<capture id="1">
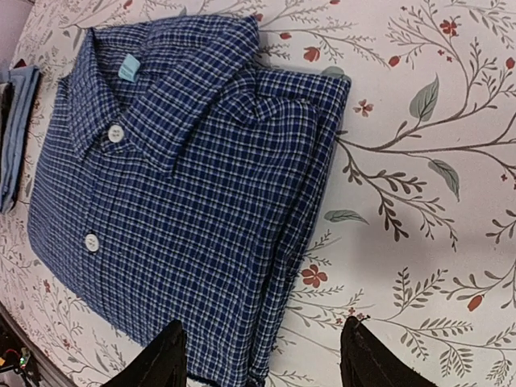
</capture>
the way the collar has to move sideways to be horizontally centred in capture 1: right.
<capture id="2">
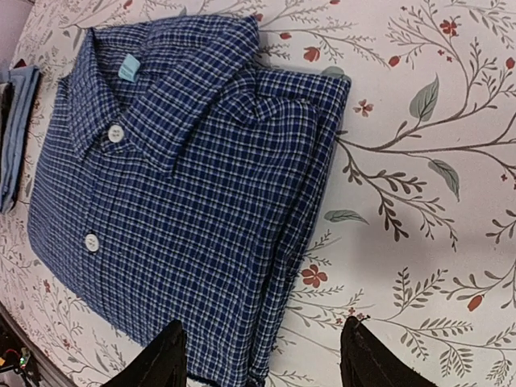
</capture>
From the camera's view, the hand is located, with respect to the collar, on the right.
